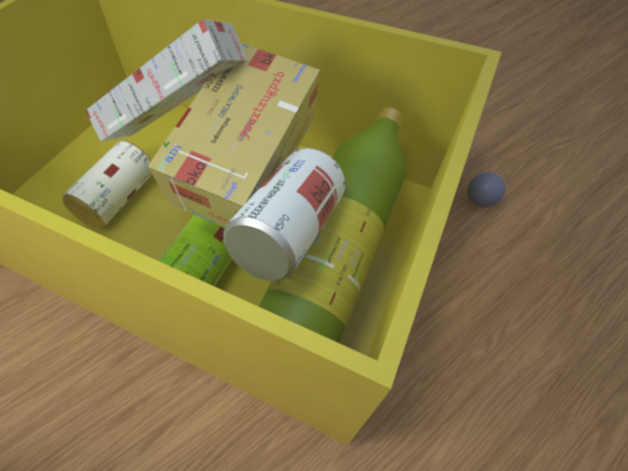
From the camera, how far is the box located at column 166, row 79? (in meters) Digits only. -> 0.393
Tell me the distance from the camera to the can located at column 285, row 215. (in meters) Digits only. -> 0.316
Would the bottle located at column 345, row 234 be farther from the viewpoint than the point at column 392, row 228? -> No.
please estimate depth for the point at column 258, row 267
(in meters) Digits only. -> 0.334
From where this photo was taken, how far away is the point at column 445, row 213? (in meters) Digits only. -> 0.329
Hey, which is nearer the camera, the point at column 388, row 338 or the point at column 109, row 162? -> point at column 388, row 338
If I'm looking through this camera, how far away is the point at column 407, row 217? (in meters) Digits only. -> 0.603
